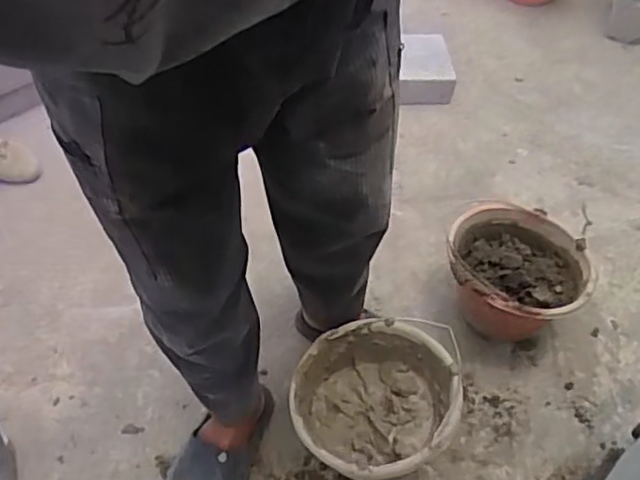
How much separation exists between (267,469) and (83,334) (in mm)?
427

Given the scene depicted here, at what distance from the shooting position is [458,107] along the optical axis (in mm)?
1715

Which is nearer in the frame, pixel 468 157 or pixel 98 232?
pixel 98 232

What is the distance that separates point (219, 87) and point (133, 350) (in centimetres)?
72.1

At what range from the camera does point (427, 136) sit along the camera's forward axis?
158.8 centimetres

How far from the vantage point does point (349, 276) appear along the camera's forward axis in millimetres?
907

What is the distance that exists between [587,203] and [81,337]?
3.715ft

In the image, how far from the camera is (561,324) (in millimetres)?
1243

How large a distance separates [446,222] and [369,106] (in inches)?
30.08

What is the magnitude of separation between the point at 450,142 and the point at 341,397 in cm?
81.1

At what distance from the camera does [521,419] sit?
3.564 feet

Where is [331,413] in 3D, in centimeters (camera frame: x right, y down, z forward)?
(1.8, 27.3, 99.4)

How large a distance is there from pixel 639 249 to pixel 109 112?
4.082 ft

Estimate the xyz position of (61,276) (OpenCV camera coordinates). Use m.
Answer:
(-0.507, 0.071, 1.242)

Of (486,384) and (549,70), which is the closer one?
(486,384)

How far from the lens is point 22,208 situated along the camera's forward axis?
1307 mm

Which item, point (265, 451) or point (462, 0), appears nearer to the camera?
point (265, 451)

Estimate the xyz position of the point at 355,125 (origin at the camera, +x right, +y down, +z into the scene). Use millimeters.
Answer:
(36, -119, 655)

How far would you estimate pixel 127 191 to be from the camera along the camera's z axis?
56.9cm

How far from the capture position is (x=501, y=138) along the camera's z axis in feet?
5.349

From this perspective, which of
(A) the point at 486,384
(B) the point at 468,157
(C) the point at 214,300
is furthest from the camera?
(B) the point at 468,157

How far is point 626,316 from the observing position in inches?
49.04

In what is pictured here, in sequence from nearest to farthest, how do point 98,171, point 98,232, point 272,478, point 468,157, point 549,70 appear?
point 98,171
point 272,478
point 98,232
point 468,157
point 549,70
